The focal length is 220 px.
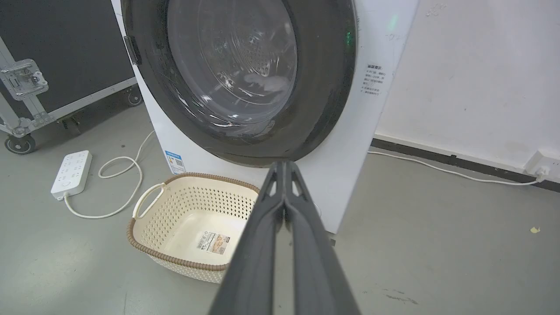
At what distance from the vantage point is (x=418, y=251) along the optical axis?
24.05 inches

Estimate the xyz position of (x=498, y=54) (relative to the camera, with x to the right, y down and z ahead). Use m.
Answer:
(0.705, -0.322, 0.643)

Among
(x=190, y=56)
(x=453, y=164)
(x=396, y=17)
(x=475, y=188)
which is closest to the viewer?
(x=396, y=17)

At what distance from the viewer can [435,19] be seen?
65.9 cm

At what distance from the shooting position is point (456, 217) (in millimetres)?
698

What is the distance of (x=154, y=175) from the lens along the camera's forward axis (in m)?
0.828

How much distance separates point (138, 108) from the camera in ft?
4.148

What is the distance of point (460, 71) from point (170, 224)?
106.3cm

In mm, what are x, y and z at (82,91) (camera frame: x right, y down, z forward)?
(-901, -296, 959)

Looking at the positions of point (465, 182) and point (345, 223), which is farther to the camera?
point (465, 182)

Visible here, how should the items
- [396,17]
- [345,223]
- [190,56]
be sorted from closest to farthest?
[396,17], [190,56], [345,223]

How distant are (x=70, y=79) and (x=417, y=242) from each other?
4.828 ft

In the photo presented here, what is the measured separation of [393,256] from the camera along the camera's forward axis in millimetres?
600

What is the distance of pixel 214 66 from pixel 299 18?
25.7 cm

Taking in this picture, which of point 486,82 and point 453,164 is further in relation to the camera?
point 453,164

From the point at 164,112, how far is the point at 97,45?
79.1 cm

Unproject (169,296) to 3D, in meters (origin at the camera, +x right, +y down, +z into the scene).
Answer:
(-0.263, 0.343, 0.510)

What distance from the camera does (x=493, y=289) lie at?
0.523 m

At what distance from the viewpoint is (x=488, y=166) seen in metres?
0.828

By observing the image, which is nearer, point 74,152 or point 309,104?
point 309,104

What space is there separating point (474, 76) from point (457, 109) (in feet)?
0.397

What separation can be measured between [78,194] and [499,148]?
157.9 centimetres

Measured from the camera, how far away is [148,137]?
1.028 metres
